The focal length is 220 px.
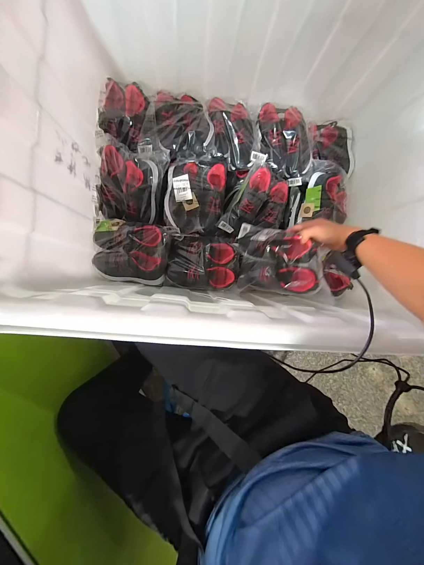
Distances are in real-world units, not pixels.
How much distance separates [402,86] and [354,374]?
1105mm

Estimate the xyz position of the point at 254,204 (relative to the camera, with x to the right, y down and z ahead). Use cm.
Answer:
(13.2, -24.0, 68.1)

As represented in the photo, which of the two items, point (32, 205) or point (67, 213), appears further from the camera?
point (67, 213)

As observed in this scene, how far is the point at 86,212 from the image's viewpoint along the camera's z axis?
2.114 ft

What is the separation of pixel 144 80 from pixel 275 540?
1.016m

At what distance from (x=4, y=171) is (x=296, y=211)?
0.736 metres

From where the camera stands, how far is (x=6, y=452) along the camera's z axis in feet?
1.401

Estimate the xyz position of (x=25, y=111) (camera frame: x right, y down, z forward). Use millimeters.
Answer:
(-345, -316, 407)

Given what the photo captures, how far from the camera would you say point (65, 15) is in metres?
0.483

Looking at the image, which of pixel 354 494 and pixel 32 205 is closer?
pixel 354 494

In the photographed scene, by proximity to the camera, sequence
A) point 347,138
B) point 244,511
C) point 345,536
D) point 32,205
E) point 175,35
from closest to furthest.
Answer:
1. point 345,536
2. point 244,511
3. point 32,205
4. point 175,35
5. point 347,138

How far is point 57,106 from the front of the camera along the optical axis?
0.485 m

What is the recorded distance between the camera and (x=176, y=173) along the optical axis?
698 mm

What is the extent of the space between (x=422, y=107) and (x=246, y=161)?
0.430 metres

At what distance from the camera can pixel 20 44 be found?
38.7 centimetres

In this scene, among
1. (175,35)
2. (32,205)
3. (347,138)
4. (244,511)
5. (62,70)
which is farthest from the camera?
(347,138)

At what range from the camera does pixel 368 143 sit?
669 mm

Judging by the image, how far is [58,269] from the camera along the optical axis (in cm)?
50.5

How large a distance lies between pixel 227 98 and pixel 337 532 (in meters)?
0.957

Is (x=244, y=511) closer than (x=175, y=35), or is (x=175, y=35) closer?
(x=244, y=511)

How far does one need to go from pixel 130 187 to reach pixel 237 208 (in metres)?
0.321

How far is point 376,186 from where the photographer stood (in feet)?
2.172

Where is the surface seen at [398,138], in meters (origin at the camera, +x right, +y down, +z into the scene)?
(0.499, -0.384, 0.588)
